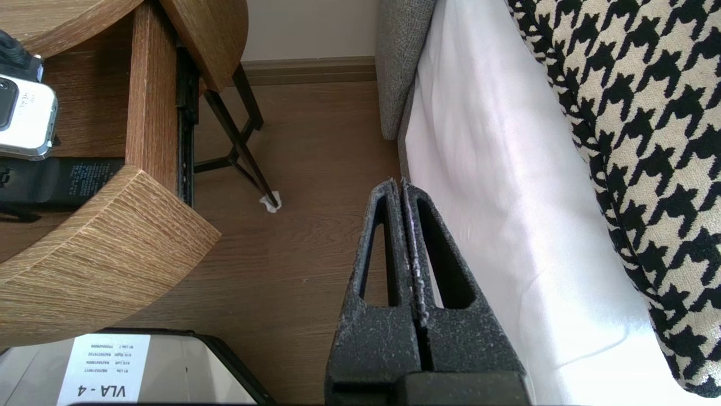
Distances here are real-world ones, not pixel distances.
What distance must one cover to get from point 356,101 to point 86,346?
2.598 ft

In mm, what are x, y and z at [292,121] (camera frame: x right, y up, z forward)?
(-196, 228, 984)

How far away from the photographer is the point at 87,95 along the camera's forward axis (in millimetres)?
321

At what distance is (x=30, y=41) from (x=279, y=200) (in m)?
0.70

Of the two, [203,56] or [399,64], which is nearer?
[203,56]

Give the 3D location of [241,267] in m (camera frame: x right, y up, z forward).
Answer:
(-0.285, -0.142, 0.841)

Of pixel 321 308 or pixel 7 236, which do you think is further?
pixel 321 308

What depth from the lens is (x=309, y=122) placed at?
984 mm

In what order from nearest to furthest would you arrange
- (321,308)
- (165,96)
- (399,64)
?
1. (165,96)
2. (399,64)
3. (321,308)

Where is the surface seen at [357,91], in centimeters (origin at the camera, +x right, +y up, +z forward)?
(-1.8, 31.9, 101.7)

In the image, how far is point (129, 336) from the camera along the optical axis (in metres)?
0.55

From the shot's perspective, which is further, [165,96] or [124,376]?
[124,376]

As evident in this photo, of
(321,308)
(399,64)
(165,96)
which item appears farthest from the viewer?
(321,308)

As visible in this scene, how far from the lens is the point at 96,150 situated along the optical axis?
0.31 meters

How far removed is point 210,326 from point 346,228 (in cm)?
37.4

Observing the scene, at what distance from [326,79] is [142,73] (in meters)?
0.84

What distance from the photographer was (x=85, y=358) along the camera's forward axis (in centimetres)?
54.3

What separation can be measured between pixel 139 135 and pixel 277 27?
2.704ft

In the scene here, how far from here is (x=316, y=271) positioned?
0.83m

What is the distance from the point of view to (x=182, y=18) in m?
0.24

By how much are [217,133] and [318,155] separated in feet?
0.91

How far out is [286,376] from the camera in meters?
0.77

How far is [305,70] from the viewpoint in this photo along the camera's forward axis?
1.01 m
